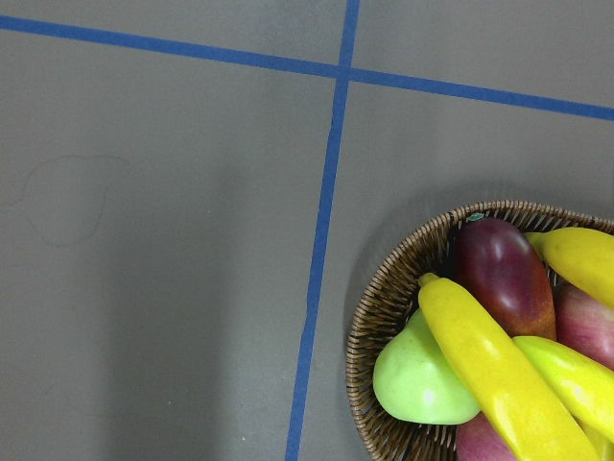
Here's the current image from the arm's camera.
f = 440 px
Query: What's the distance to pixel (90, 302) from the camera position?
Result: 0.340 metres or so.
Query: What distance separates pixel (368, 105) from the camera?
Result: Estimated at 0.349 metres.
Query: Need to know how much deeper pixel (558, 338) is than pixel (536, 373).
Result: 0.054 metres, approximately.
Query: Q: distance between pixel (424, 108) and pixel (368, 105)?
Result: About 0.045 metres, straight-line.
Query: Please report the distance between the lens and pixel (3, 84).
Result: Looks like 0.335 metres.
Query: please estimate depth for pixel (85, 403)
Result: 0.340 metres, roughly.
